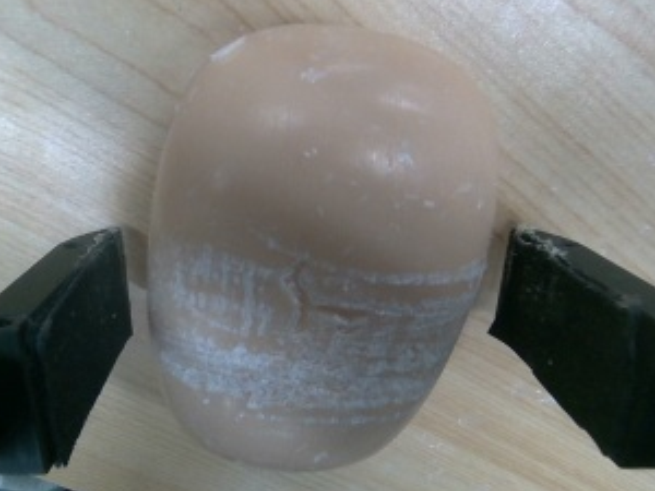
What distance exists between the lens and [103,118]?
0.084 m

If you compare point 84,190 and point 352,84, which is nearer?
point 352,84

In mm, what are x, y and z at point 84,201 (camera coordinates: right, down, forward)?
(-49, -9, 92)

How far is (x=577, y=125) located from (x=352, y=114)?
5.0 cm

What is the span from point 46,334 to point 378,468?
10.8cm

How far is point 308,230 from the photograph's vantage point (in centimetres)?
7.1

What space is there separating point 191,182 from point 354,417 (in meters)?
0.050

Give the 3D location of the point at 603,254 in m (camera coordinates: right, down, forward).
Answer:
(0.058, 0.002, 0.106)

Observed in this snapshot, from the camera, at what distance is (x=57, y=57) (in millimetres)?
78

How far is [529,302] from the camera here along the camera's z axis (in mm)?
84

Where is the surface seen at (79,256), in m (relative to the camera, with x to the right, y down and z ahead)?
(-0.039, 0.002, 0.071)

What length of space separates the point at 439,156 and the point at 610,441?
0.048m

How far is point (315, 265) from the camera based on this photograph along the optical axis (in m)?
0.074

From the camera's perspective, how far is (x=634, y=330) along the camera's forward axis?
0.067 metres

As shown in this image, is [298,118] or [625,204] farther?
[625,204]

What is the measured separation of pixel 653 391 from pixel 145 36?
92 millimetres

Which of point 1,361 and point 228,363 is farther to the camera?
point 228,363

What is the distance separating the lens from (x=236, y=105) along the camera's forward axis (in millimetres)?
66

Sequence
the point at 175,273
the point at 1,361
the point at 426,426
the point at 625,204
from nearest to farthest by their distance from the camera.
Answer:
the point at 1,361, the point at 175,273, the point at 625,204, the point at 426,426

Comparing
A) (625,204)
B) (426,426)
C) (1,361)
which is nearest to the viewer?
(1,361)

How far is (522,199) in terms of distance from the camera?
98mm

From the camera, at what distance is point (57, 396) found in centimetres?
6.2

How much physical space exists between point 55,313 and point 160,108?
0.137 feet
